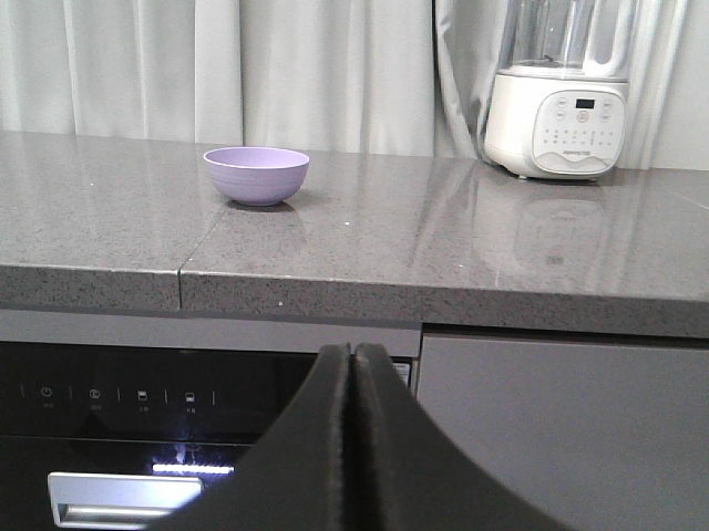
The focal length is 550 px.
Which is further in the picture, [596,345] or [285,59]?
[285,59]

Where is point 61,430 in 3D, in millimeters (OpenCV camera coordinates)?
(-300, 188, 569)

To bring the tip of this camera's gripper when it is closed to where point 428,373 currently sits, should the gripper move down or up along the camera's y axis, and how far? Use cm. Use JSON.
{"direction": "down", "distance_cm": 9.5}

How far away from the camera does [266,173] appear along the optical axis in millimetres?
649

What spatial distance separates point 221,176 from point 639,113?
0.834m

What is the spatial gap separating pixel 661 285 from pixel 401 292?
251 millimetres

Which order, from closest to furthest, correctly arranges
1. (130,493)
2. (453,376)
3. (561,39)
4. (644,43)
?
(453,376) < (130,493) < (561,39) < (644,43)

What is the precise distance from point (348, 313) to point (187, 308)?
14.7 cm

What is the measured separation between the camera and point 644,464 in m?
0.584

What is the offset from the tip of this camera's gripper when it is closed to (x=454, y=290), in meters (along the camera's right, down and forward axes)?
(0.091, 0.009, 0.379)

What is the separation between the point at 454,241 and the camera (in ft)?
2.010

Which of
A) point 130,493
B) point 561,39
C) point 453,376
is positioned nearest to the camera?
point 453,376

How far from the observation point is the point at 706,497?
601 millimetres

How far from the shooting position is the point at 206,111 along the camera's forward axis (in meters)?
1.066

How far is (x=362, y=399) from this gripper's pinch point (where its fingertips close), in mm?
26

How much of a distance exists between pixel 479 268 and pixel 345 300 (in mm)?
140

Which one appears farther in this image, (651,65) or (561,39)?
(651,65)

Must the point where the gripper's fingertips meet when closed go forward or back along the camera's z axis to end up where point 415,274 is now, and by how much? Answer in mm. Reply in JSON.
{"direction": "forward", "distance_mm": 398}

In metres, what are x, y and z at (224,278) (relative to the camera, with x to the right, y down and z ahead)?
(-0.117, 0.027, 0.496)

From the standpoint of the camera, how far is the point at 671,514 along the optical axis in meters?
0.611

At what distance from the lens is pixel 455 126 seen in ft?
3.561

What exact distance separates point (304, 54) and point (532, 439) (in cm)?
78.7

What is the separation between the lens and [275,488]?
6.6 cm

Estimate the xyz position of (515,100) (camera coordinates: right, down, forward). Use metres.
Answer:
(0.264, -0.243, 0.903)

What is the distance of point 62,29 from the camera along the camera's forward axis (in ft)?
3.366

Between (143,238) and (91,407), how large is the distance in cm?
17.9

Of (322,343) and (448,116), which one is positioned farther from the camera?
(448,116)
